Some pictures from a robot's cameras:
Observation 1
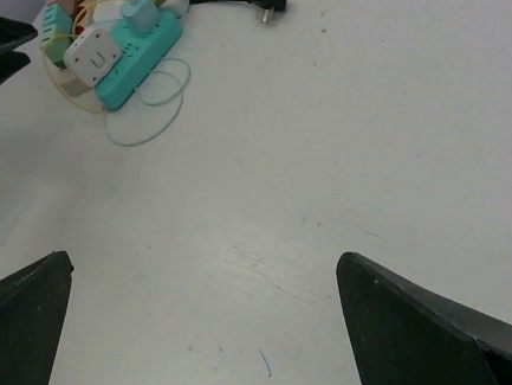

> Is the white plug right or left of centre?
left
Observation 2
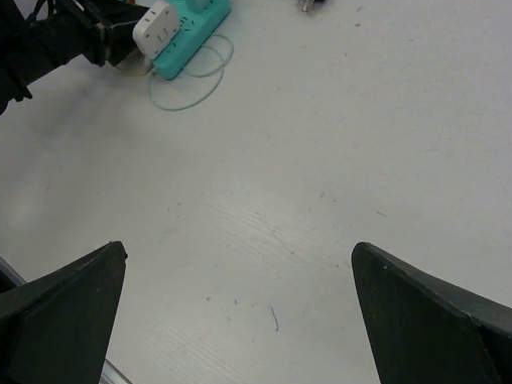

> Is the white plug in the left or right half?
left
